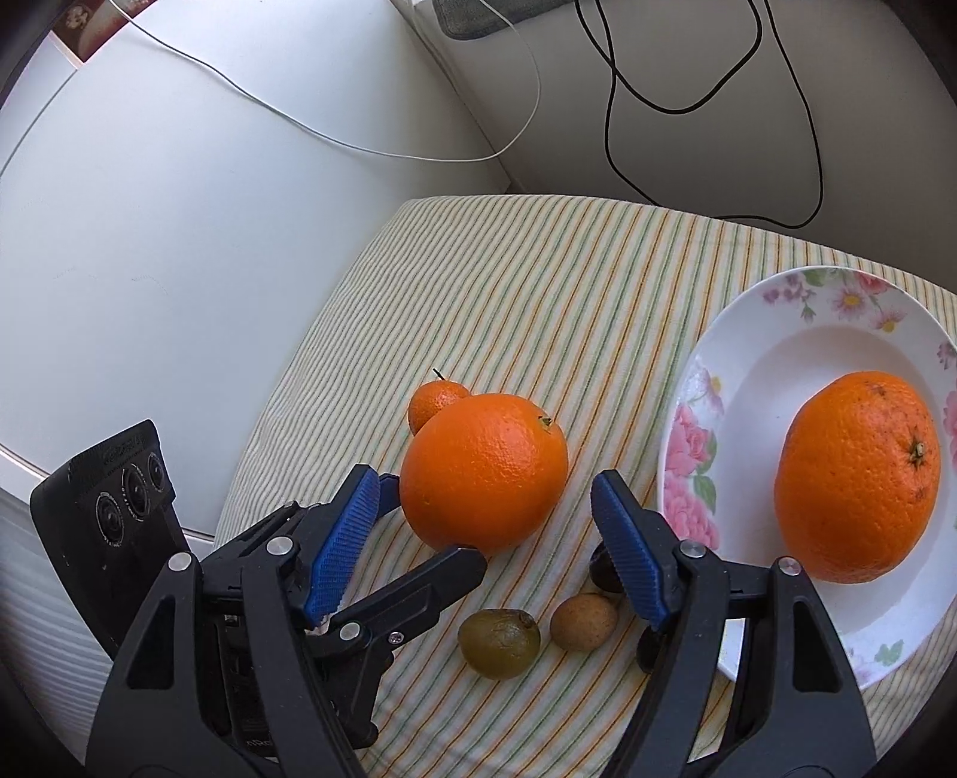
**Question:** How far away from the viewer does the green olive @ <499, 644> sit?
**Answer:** approximately 11.3 cm

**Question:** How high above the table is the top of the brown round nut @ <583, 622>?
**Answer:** approximately 2.1 cm

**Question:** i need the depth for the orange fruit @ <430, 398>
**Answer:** approximately 18.0 cm

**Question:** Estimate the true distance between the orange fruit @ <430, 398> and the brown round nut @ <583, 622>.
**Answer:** approximately 12.3 cm

